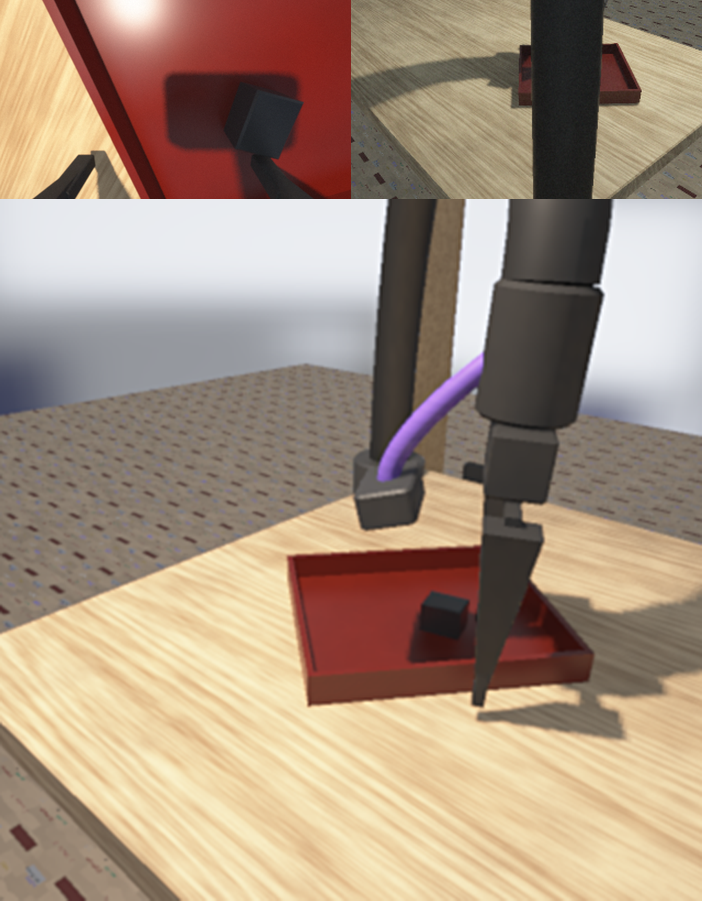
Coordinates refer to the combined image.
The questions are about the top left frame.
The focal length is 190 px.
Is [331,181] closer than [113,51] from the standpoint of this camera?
No

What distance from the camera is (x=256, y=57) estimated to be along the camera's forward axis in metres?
0.105

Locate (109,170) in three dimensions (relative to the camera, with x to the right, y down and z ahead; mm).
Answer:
(-44, 47, 125)

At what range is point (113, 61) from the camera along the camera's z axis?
0.104 m

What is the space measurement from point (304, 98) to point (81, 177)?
12.8 cm

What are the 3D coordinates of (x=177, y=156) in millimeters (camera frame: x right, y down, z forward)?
(1, 35, 119)

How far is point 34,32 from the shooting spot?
10.2 centimetres

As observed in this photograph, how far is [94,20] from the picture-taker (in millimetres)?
98

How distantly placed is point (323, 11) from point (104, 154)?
0.148 m

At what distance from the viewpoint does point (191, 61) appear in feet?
0.343

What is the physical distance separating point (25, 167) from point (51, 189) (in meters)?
0.062

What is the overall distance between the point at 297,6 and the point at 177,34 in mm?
64

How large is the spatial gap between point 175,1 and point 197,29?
18 mm

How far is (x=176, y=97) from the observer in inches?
4.32

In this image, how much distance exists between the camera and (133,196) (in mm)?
130

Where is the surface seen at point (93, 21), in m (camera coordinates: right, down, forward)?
(-0.043, -0.040, 0.099)

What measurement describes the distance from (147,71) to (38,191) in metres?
0.111

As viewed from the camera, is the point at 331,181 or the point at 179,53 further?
the point at 331,181

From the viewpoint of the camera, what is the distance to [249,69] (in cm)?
10.6

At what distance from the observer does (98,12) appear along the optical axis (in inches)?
3.84
